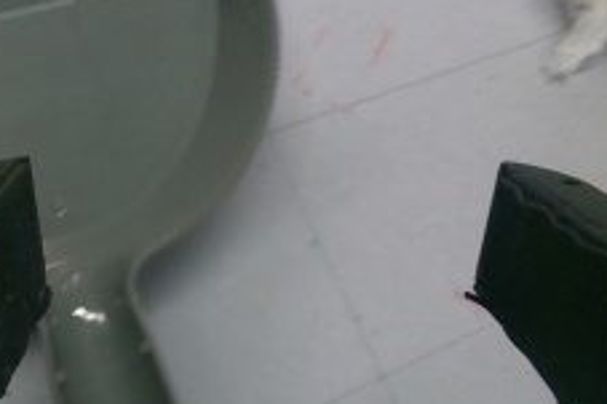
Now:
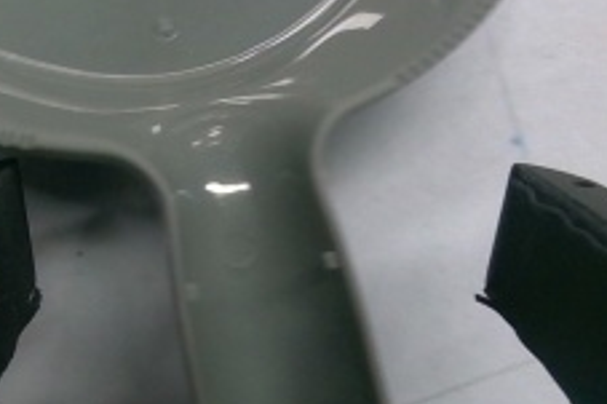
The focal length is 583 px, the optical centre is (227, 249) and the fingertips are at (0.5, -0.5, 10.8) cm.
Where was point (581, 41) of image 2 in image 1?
[355, 167]
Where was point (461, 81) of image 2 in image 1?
[269, 208]
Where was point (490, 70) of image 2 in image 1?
[290, 197]
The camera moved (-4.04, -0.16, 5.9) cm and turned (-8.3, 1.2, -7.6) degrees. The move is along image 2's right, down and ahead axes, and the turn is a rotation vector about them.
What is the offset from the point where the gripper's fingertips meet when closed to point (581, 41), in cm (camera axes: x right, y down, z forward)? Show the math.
Match in image 1: (355, 167)
Lens distortion: small
Corrected for the turn = (355, 167) rotated by (8.3, -1.2, 7.6) degrees = (361, 97)
Parallax in x = 361 - 581 = -220 px
Pixels from centre = 361 - 227 = 134 px
Depth = (focal length × move right - pixels from centre × move ahead) / parallax = (583 × (-4.04) - 134 × 5.9) / (-220) = (-2355.32 - 790.6) / (-220) = -3145.92 / (-220) = 14.3 cm
Right of the camera ≈ 8.8 cm
Down from the camera ≈ -5.2 cm
From the fingertips = (right, down, depth) - fingertips = (8.8, -5.2, 14.3) - (0.5, -0.5, 10.8) = (8.3, -4.7, 3.5) cm
Between the fingers? no
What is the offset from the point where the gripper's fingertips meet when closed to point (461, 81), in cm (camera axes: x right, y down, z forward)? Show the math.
Match in image 1: (269, 208)
Lens distortion: small
Corrected for the turn = (269, 208) rotated by (8.3, -1.2, 7.6) degrees = (268, 127)
Parallax in x = 268 - 461 = -193 px
Pixels from centre = 268 - 227 = 41 px
Depth = (focal length × move right - pixels from centre × move ahead) / parallax = (583 × (-4.04) - 41 × 5.9) / (-193) = (-2355.32 - 241.9) / (-193) = -2597.22 / (-193) = 13.5 cm
Right of the camera = (x - centre x) × depth / focal length = (461 - 227) × 13.5 / 583 = 5.4 cm
Down from the camera = (y - centre y) × depth / focal length = (81 - 249) × 13.5 / 583 = -3.9 cm
From the fingertips = (right, down, depth) - fingertips = (5.4, -3.9, 13.5) - (0.5, -0.5, 10.8) = (4.9, -3.4, 2.7) cm
Between the fingers? no
